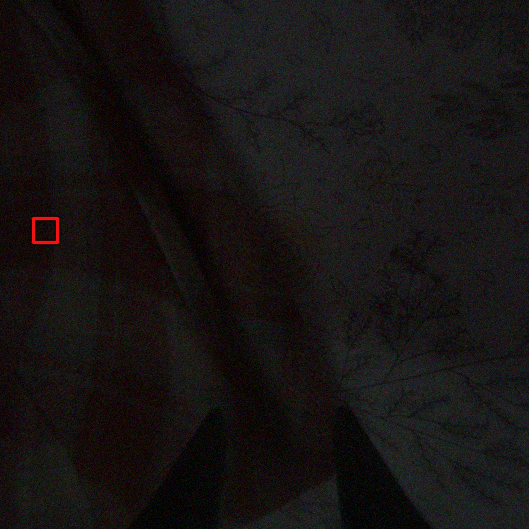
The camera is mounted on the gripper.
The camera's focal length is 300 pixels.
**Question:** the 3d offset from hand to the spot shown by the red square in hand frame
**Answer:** Left: 4.8 inches; up: 1.1 inches; forward: 3.4 inches

